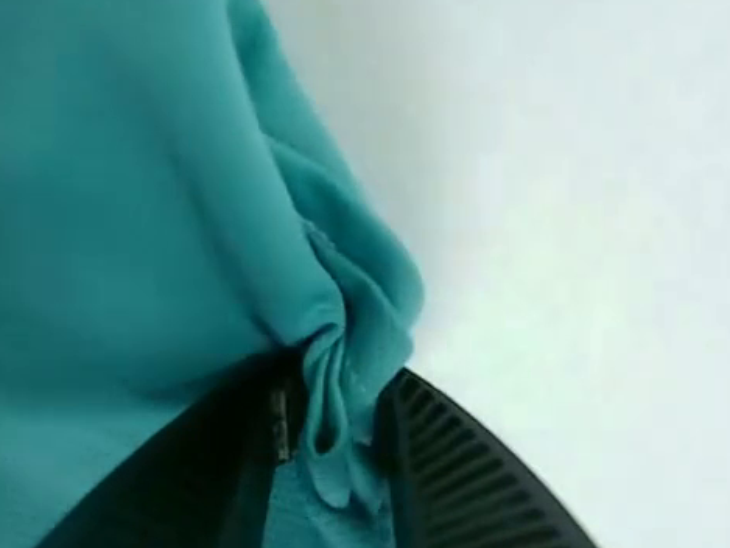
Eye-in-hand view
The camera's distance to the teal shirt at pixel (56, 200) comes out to 12 centimeters.
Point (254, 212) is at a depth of 12 centimeters.
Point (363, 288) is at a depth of 13 centimeters.
